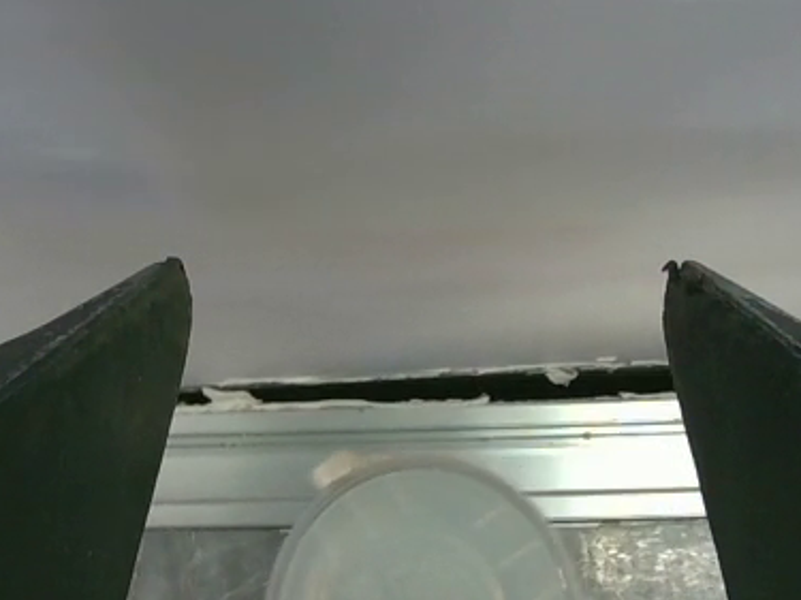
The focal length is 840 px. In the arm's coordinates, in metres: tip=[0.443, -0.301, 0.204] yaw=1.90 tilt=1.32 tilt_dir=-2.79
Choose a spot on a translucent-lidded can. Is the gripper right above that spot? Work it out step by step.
Translucent-lidded can: at (421, 588)
Where the gripper would land: (465, 457)
Gap right in the image ≈ -0.004 m
Gap up in the image ≈ -0.048 m
Image right, in the arm's axes = (cos(yaw), sin(yaw)) = (cos(1.90), sin(1.90)) = (-0.323, 0.946)
Image up, in the arm's axes = (-sin(yaw), cos(yaw)) = (-0.946, -0.323)
Move = gap right · image right + gap up · image up = -0.004 · (-0.323, 0.946) + (-0.048) · (-0.946, -0.323) = (0.047, 0.012) m
Goal = tip + move = (0.443, -0.301) + (0.047, 0.012) = (0.490, -0.289) m
Length of the move = √(0.047² + 0.012²) = 0.049 m
Lined up (within 0.02 m)? 0.049 ≥ 0.02, so no
